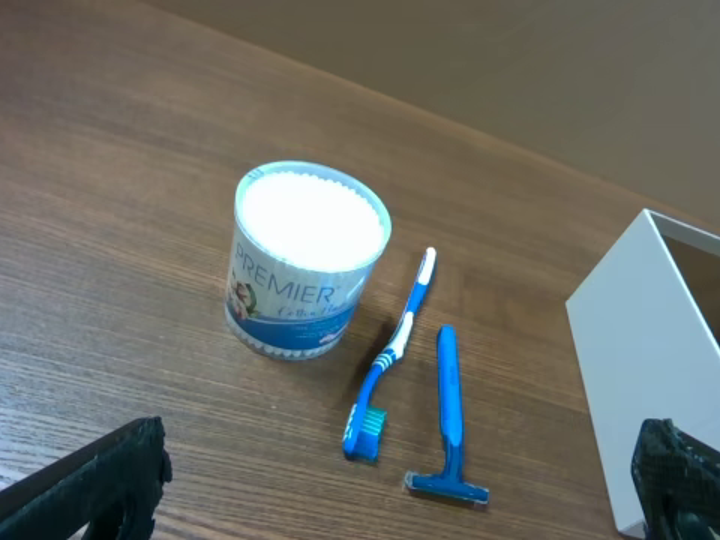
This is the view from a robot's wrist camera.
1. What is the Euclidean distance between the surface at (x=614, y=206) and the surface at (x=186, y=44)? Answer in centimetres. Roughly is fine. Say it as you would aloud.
Fifty-one centimetres.
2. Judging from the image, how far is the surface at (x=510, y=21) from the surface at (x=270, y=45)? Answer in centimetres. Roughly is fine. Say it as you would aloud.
Twenty-seven centimetres.
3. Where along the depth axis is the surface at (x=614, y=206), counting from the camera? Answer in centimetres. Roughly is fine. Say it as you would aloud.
Fifty-five centimetres.
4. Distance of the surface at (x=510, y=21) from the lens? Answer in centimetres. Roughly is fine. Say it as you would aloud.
Fifty-one centimetres.
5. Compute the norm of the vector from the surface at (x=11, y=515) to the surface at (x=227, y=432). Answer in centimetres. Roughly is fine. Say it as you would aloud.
Eighteen centimetres.
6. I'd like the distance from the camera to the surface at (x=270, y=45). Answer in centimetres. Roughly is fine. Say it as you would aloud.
Fifty-seven centimetres.
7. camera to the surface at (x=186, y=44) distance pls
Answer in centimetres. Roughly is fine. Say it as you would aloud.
Fifty-two centimetres.
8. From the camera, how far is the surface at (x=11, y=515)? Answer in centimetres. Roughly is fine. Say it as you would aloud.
Six centimetres.
